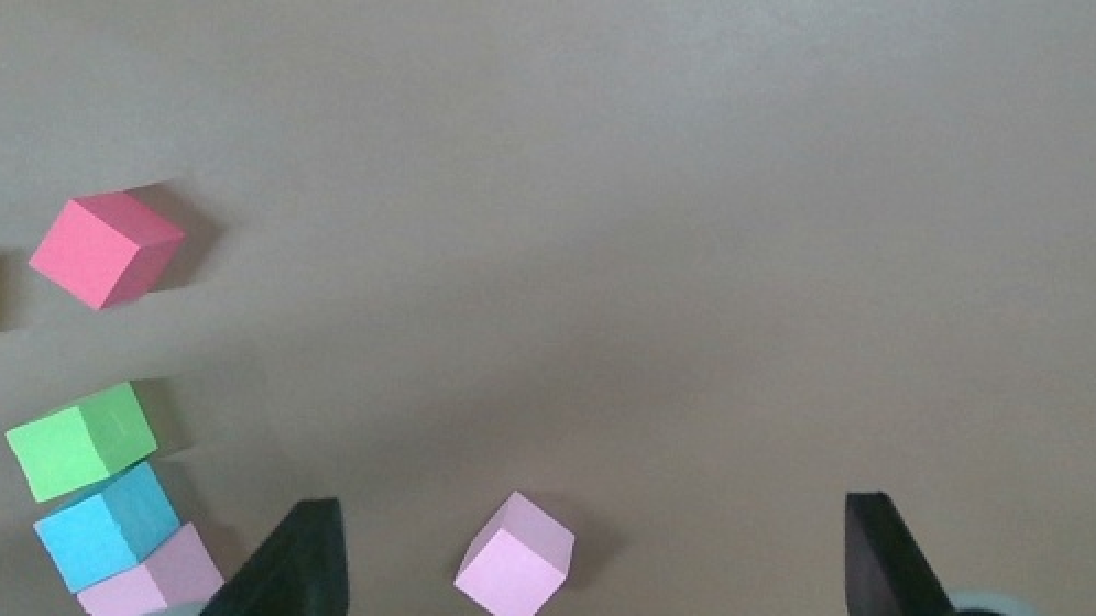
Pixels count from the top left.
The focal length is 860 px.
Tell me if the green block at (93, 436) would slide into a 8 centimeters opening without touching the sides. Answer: yes
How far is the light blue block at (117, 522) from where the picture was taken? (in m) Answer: about 0.622 meters
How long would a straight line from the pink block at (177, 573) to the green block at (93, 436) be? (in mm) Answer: about 126 millimeters
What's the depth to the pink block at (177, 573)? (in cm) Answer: about 65.1 centimeters
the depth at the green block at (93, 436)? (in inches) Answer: about 24.5 inches
